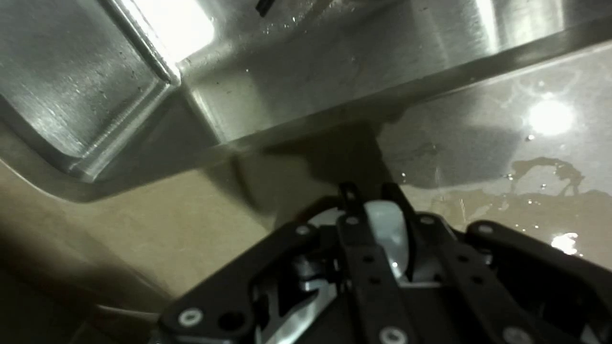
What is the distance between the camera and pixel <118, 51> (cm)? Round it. 32 cm
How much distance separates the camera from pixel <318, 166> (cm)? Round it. 18 cm
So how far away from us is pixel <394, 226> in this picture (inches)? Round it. 5 in
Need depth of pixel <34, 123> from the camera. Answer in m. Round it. 0.24 m
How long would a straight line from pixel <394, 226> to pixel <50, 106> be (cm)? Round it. 26 cm
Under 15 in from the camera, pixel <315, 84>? yep
